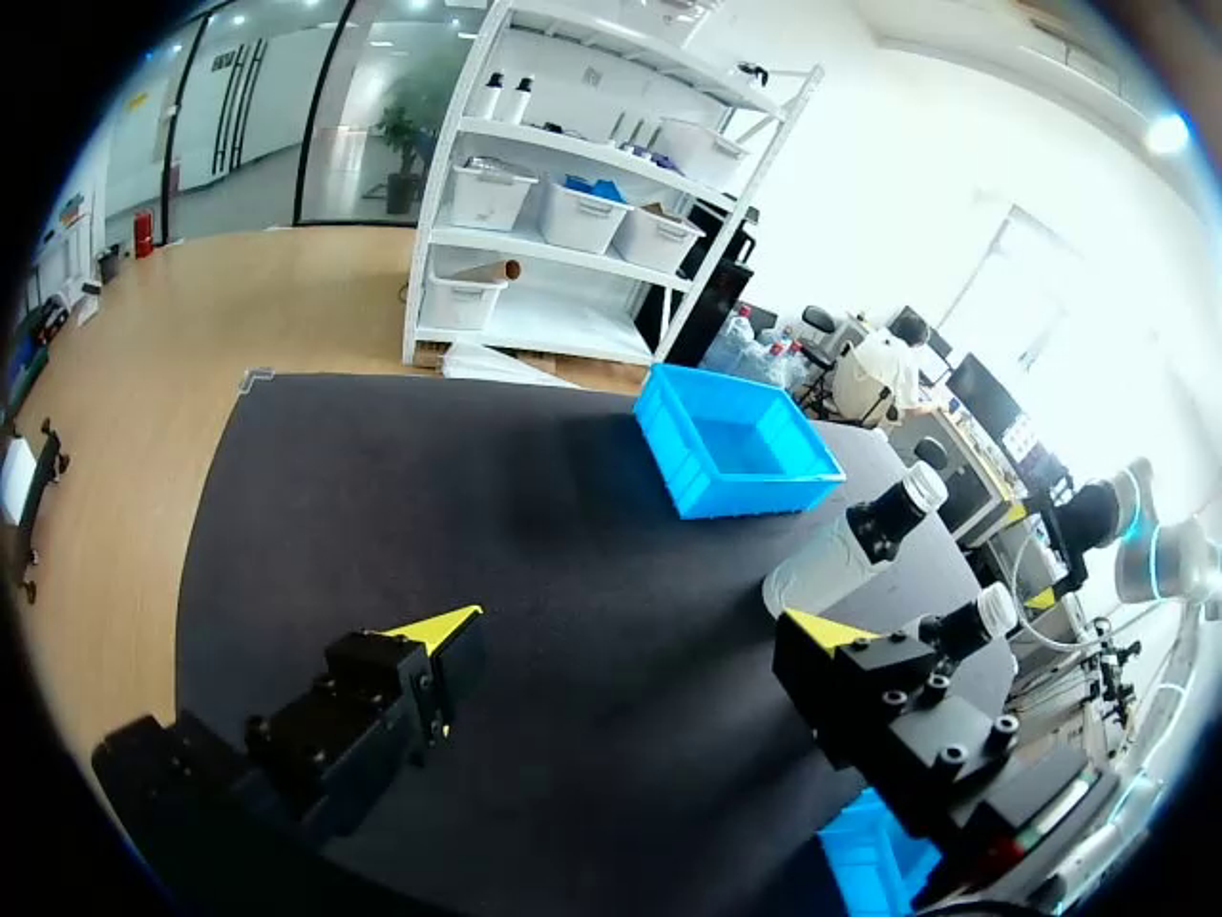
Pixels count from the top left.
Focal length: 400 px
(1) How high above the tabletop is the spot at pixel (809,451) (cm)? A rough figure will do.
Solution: 5 centimeters
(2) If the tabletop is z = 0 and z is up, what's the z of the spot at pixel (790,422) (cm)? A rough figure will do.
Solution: 6 centimeters
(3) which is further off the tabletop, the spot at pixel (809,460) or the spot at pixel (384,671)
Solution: the spot at pixel (384,671)
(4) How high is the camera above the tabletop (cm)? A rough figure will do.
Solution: 28 centimeters
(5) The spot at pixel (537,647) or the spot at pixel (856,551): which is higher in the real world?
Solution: the spot at pixel (856,551)
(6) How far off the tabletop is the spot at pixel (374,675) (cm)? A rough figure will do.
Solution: 20 centimeters
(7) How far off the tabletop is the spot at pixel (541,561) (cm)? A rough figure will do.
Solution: 0 centimeters
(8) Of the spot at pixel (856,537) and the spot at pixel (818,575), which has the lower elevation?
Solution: the spot at pixel (818,575)
